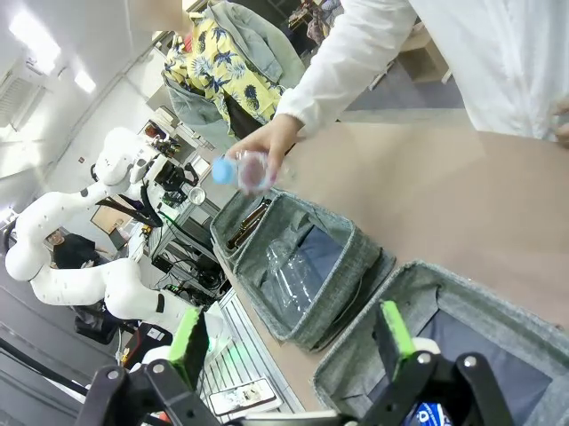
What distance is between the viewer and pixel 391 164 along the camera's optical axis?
0.68 m

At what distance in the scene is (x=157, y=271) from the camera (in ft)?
7.87

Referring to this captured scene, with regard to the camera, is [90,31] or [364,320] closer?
[364,320]

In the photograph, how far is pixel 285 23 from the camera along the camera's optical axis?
494.5 centimetres

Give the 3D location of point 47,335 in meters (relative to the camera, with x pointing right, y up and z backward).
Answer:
(-2.893, -1.406, -2.961)

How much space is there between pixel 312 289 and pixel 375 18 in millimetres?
519

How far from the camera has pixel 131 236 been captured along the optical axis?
9.532 ft

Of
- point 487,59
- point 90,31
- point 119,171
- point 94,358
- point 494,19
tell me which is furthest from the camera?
point 94,358

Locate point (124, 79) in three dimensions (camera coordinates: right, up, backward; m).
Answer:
(-2.864, 2.513, -4.833)

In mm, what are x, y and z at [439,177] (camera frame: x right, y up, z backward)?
(290, 79, -547)

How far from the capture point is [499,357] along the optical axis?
11.58 inches

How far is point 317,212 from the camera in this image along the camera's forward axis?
0.58 m

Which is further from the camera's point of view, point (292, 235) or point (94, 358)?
point (94, 358)

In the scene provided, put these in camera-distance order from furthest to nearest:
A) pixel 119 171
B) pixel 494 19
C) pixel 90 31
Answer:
pixel 90 31, pixel 119 171, pixel 494 19

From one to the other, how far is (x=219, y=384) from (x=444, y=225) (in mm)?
761

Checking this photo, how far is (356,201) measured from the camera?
697 mm

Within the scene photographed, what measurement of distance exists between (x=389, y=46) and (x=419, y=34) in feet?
7.43

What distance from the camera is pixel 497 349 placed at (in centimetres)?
30.3

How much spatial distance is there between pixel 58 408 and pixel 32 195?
3542 mm

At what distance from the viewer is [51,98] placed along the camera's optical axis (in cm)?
284.3

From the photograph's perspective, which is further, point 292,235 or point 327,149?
point 327,149

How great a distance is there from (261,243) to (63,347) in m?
3.86

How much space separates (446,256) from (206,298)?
234.5 centimetres
